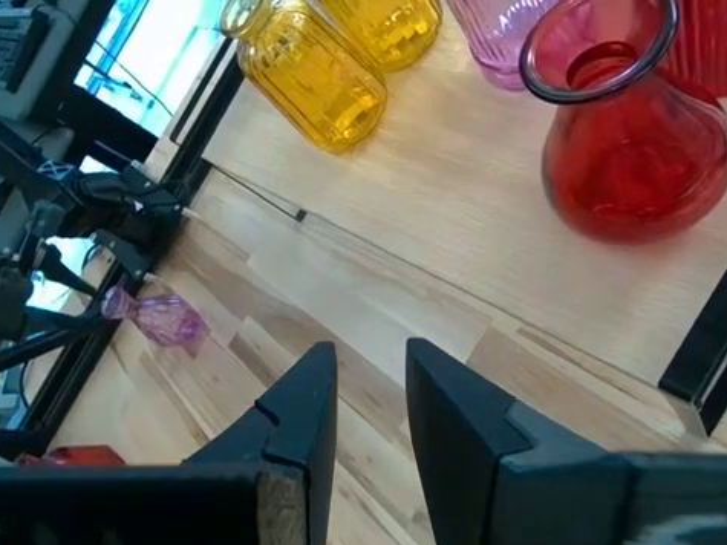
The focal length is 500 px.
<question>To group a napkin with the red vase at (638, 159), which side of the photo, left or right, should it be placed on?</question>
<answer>right</answer>
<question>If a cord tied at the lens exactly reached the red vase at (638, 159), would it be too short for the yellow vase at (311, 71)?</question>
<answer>yes</answer>
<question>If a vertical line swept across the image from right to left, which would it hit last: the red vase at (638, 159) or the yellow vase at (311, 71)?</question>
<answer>the yellow vase</answer>
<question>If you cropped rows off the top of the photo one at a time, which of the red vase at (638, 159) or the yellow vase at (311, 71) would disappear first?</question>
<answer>the yellow vase</answer>
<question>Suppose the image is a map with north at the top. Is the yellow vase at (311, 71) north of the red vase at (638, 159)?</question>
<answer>yes</answer>
